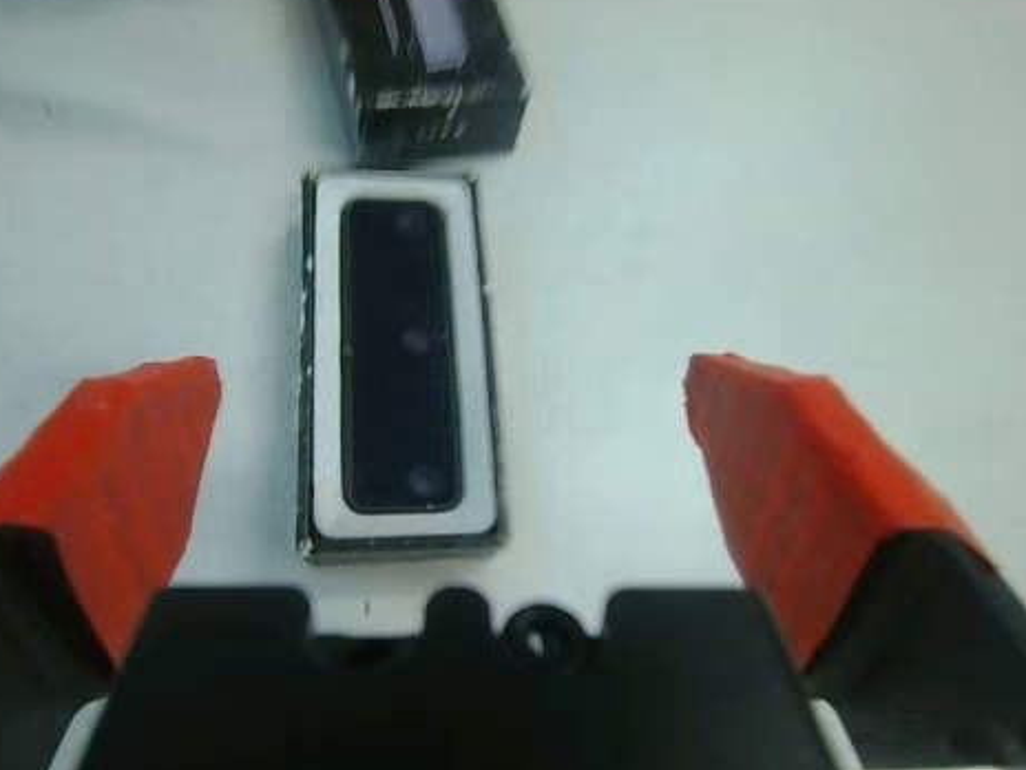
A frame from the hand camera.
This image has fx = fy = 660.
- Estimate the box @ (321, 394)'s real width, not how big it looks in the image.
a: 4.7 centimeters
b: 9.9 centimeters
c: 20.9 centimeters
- a: 4.7 centimeters
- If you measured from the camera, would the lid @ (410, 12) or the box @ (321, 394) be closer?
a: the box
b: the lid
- a: the box
